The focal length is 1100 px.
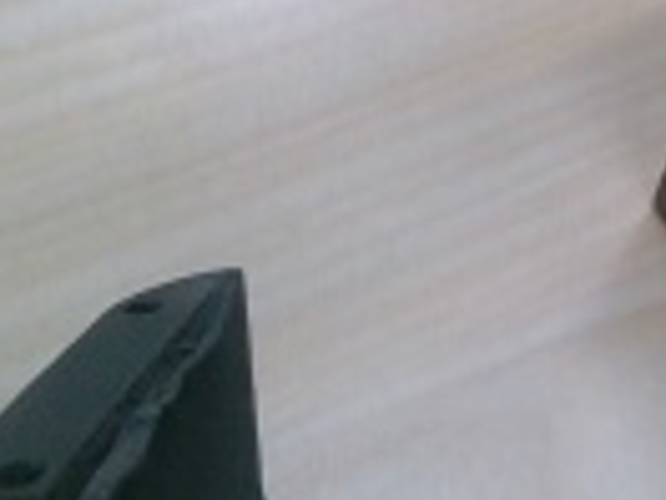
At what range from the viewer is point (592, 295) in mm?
195

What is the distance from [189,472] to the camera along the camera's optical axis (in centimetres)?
8.4

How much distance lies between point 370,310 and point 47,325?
54 mm

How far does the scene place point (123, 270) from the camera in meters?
0.20

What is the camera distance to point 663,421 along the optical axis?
182mm

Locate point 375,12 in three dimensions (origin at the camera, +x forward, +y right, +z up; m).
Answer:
(0.233, 0.010, 0.050)

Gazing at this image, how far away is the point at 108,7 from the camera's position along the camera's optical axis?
0.23 m

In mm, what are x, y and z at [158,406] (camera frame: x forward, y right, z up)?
(80, -12, -11)

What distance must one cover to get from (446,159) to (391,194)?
14mm

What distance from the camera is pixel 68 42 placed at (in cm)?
22.7

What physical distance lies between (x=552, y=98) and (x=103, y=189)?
8.9 centimetres

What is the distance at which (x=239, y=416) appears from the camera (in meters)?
0.09

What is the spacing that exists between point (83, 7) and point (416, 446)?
0.379 ft

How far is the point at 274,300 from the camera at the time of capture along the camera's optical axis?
0.20m

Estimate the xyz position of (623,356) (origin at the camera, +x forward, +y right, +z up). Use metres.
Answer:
(0.189, 0.052, -0.019)

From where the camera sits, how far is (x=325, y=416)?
0.602 feet

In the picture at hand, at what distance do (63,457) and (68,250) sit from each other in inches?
5.27
